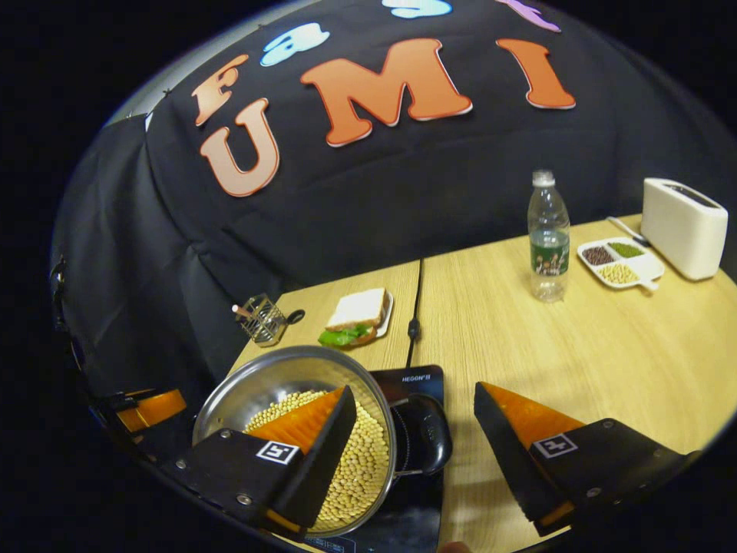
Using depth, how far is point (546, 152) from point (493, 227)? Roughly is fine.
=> Roughly 28 centimeters in a straight line.
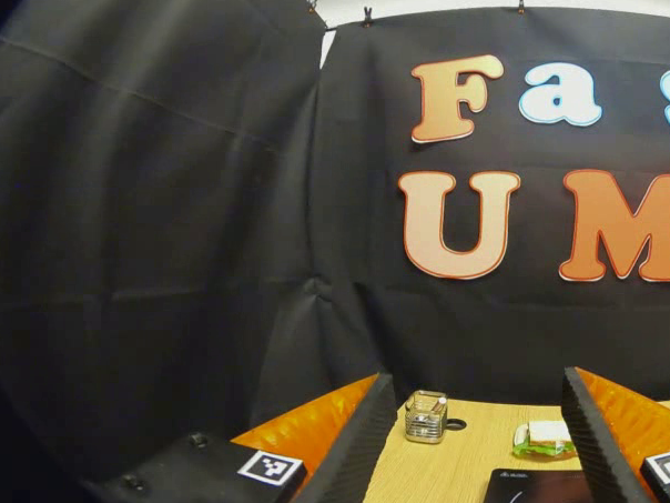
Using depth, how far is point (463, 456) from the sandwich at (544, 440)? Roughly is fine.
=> Roughly 15 centimeters in a straight line.
